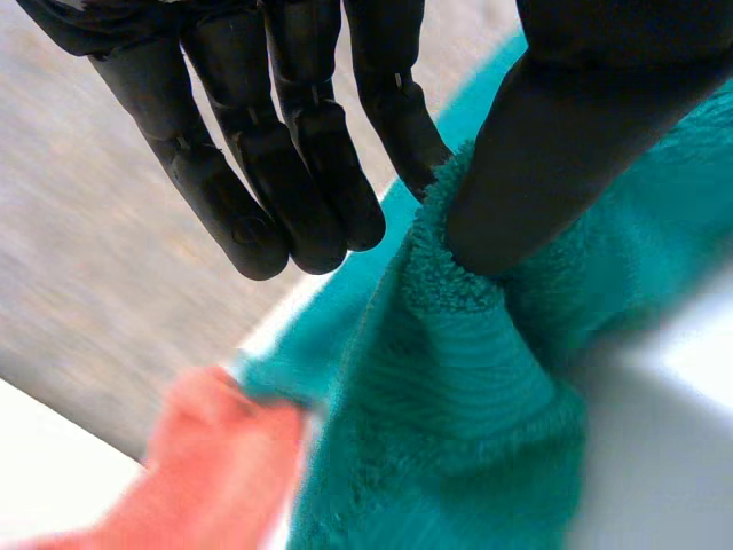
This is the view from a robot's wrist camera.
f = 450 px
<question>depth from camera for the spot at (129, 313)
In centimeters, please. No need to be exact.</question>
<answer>57 cm.</answer>
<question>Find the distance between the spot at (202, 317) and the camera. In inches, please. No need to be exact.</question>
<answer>24 in, roughly.</answer>
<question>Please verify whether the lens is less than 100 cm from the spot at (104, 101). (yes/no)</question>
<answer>yes</answer>
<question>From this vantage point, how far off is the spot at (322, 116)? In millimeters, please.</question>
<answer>Maybe 131 mm.</answer>
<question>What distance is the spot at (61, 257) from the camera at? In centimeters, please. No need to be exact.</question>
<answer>Looks like 54 cm.</answer>
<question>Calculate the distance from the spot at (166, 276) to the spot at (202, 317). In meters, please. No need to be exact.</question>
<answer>They're about 0.07 m apart.</answer>
